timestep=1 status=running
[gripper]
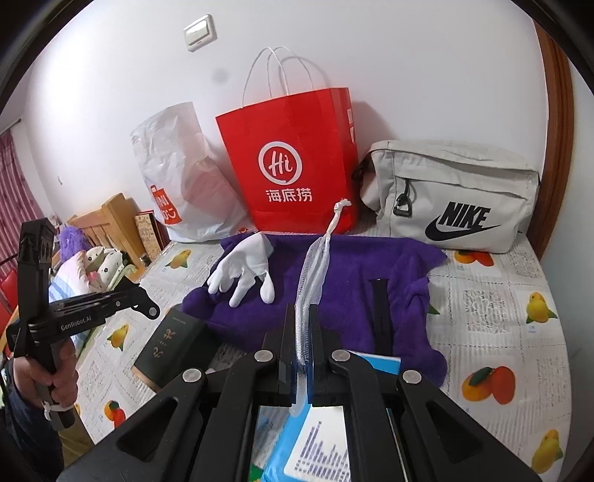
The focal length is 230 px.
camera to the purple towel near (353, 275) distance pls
It's 356 mm away.
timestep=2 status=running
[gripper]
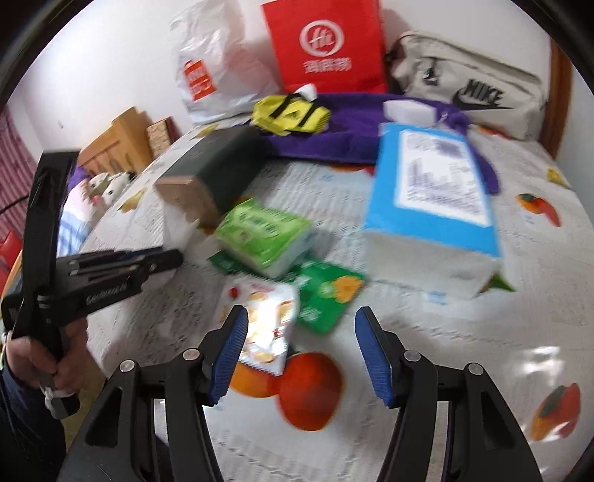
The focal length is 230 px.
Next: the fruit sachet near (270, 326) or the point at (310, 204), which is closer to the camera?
The fruit sachet near (270, 326) is nearer the lens.
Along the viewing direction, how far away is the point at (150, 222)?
Around 266 mm.
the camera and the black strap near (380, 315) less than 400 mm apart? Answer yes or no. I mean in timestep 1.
yes
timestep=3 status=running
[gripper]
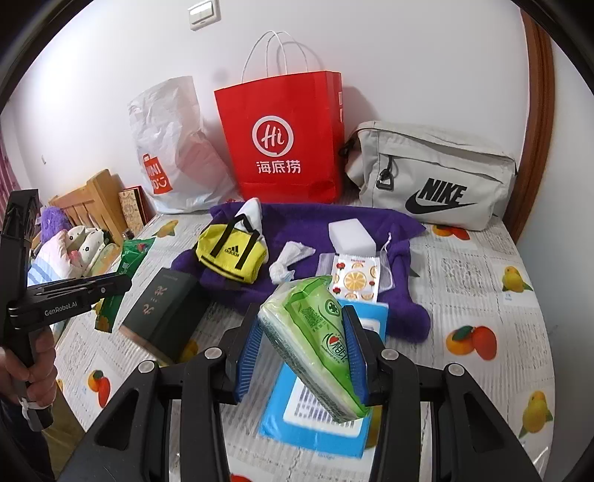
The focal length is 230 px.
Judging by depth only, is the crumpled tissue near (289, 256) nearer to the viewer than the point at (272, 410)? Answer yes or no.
no
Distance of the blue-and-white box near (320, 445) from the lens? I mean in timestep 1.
141 mm from the camera.
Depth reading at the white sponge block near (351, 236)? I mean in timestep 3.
It's 328 mm away.
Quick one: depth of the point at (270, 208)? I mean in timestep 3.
About 437 mm.
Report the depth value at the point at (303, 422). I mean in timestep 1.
Its depth is about 161 mm.
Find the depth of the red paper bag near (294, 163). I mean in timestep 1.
Somewhere near 378 mm.
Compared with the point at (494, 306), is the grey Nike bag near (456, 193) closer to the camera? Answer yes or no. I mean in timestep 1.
no
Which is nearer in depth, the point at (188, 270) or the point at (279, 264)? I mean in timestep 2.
The point at (279, 264).
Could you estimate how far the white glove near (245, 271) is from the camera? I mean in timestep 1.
It's 361 mm away.
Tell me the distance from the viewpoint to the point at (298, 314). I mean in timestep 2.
Close to 146 mm.
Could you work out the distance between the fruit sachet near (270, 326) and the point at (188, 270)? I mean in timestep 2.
Roughly 110 mm in a straight line.
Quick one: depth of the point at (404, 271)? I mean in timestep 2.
That's 139 mm.
